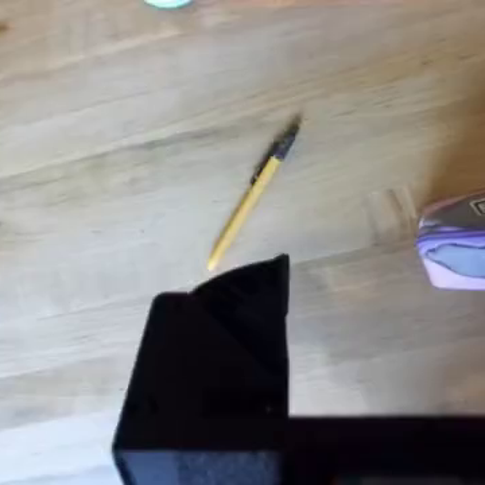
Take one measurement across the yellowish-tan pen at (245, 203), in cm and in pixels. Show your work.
Actual size ≈ 15.3 cm
Endpoints: (207, 264), (298, 119)
Size in the image = √((298 - 207)² + (264 - 119)²) = 171 px
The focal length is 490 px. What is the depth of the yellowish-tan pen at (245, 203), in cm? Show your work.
Depth = focal length × actual size / size in the image = 490 × 15.3 / 171 = 43.8 cm
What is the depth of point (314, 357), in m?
0.421
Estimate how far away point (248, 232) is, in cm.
43.7
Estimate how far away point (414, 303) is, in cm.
41.4
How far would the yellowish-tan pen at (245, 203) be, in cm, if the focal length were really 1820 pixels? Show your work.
Depth = focal length × actual size / size in the image = 1820 × 15.3 / 171 = 162.8 cm
